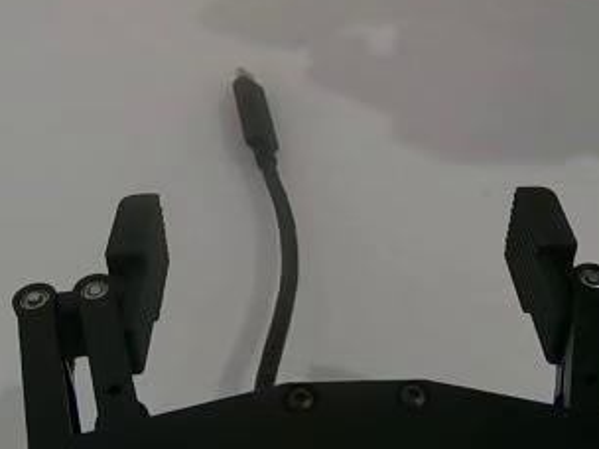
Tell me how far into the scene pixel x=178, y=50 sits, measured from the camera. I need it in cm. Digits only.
27.8
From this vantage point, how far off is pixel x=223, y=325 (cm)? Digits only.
21.6
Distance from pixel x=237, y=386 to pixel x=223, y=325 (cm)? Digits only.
1.8
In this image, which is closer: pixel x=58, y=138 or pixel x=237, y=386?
pixel x=237, y=386
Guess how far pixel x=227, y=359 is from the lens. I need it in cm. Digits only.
21.0
